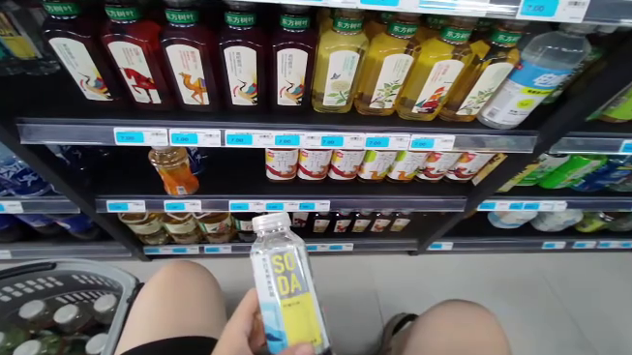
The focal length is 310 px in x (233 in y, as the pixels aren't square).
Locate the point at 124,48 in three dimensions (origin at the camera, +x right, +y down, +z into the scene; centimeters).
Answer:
(-26.0, -23.0, 37.6)

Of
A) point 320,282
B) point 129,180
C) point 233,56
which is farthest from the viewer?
point 129,180

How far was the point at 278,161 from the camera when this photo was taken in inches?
26.46

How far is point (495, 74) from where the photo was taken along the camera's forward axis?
0.44 metres

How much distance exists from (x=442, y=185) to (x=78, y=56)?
797 millimetres

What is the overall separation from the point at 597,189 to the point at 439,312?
646 millimetres

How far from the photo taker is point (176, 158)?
611 millimetres

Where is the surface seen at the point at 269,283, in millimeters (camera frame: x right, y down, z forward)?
(-43, 125, 321)

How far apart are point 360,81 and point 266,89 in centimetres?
15.5

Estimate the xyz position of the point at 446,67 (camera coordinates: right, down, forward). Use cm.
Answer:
(19.6, -21.7, 42.6)

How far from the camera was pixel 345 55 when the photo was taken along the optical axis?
0.41m

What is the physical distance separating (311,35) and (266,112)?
0.19m

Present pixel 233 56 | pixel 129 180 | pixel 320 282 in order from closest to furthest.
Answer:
pixel 233 56 → pixel 320 282 → pixel 129 180

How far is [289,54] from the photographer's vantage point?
1.316 feet

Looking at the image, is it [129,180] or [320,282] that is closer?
[320,282]

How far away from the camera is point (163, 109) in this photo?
501 mm

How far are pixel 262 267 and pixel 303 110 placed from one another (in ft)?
1.13

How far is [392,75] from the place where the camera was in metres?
0.45

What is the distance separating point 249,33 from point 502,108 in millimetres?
442

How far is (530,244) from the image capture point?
1157mm

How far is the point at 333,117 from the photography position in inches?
22.11
